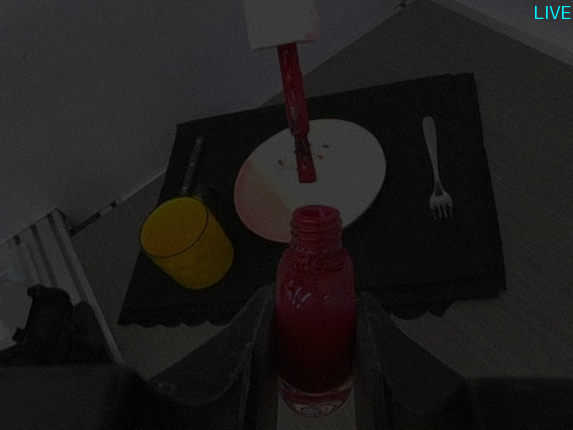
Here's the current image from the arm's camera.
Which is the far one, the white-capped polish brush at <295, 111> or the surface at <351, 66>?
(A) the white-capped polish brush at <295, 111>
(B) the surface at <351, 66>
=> (B) the surface at <351, 66>
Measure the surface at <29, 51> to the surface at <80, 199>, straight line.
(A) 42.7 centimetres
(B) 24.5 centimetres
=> (B) 24.5 centimetres
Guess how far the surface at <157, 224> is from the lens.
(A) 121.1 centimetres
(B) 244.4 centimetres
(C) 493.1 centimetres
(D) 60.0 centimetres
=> (D) 60.0 centimetres
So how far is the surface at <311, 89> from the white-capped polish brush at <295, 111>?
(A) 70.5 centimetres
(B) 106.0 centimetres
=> (A) 70.5 centimetres
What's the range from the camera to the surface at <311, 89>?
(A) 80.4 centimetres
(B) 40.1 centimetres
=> (A) 80.4 centimetres
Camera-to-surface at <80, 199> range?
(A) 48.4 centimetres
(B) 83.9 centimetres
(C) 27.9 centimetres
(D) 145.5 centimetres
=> (B) 83.9 centimetres
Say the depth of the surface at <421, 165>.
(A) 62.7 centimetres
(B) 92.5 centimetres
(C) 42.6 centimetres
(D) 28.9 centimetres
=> (A) 62.7 centimetres
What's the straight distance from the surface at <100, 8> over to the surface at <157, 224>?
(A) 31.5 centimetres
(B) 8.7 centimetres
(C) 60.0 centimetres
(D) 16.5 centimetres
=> (A) 31.5 centimetres
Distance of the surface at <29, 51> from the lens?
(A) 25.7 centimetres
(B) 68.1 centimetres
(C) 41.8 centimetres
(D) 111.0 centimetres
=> (B) 68.1 centimetres
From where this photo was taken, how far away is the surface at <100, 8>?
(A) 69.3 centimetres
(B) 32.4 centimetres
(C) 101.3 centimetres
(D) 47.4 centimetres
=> (A) 69.3 centimetres
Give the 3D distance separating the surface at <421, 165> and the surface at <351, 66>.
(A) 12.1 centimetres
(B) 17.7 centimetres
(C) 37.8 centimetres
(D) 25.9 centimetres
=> (D) 25.9 centimetres
